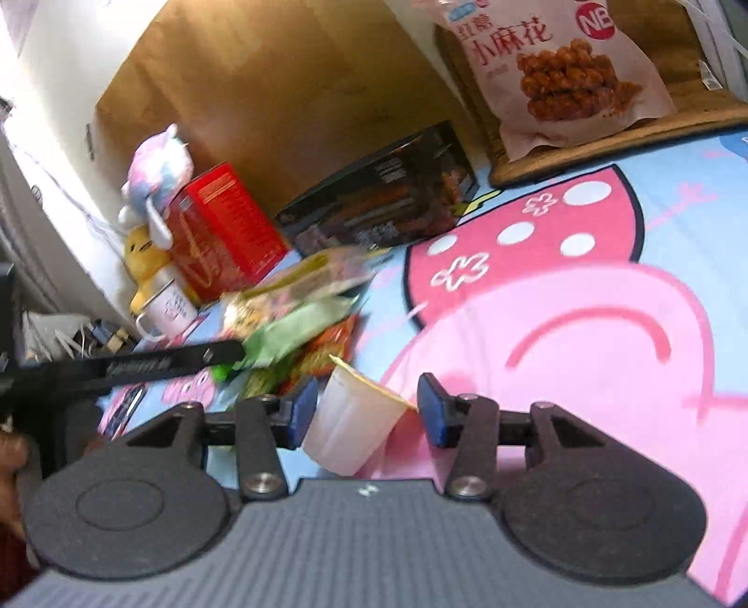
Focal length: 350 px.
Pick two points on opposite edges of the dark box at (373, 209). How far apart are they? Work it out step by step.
Real size: about 20.7 cm
Opposite edges: (296, 247), (469, 163)
Size in the image = sqrt((469 - 296)^2 + (247 - 163)^2) = 192 px
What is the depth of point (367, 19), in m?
0.330
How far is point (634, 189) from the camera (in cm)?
18.2
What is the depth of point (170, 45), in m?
0.415
